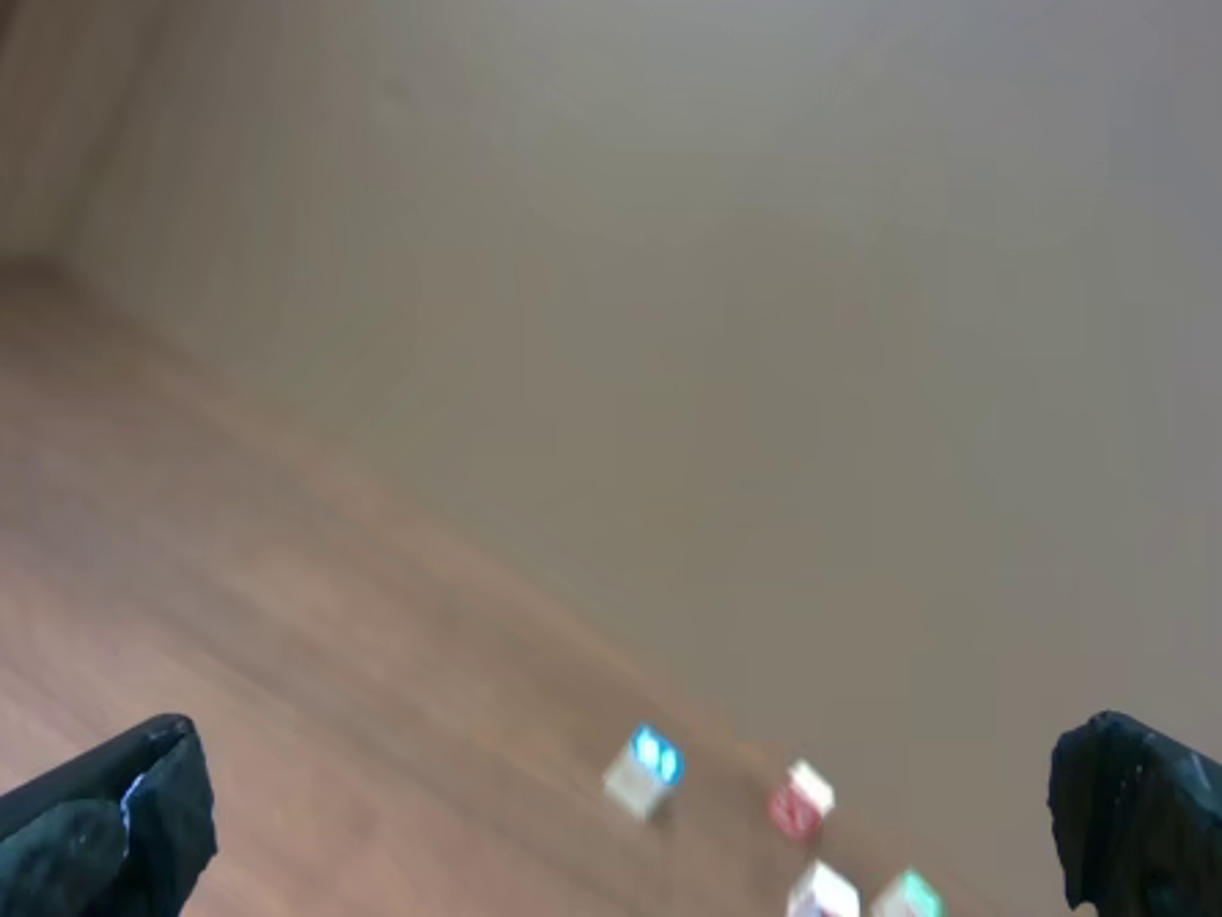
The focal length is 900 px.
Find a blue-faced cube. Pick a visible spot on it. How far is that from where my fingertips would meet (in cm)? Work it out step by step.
Where the fingertips would meet: pixel (641, 762), depth ≈ 9.5 cm
Blue-faced cube: pixel (641, 778), depth ≈ 50.8 cm
Ahead = object depth - fingertip depth = 50.8 - 9.5 = 41.3 cm
Right of the fingertips ≈ -0.4 cm
Down from the fingertips ≈ 15.5 cm
Total distance = √(ahead² + right² + down²) = √(41.3² + (-0.4)² + 15.5²) = 44.1 cm
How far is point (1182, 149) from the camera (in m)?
0.545
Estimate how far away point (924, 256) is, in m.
0.581
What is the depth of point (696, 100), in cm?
58.3
